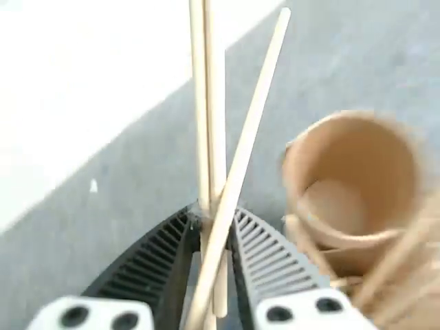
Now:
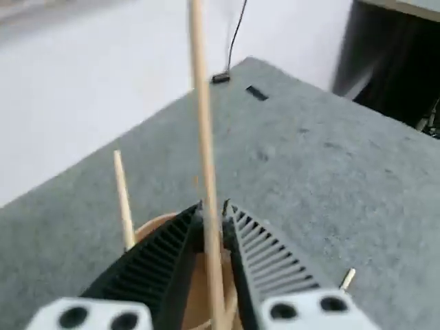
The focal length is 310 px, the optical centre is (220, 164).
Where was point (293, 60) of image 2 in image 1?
out of view
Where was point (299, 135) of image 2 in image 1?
out of view
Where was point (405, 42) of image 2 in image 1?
out of view
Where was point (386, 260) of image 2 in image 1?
out of view
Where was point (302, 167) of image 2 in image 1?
out of view
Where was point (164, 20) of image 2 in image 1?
out of view
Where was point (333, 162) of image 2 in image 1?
out of view
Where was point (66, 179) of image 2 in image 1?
[184, 97]
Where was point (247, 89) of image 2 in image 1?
out of view
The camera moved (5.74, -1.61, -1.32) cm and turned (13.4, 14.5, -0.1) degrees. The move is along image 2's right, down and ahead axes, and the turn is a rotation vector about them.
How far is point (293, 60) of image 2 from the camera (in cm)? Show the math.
In image 1: out of view, so can't triangulate
Depth by eye: about 84.5 cm
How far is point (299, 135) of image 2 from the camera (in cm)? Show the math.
In image 1: out of view, so can't triangulate
Depth by eye: about 51.7 cm
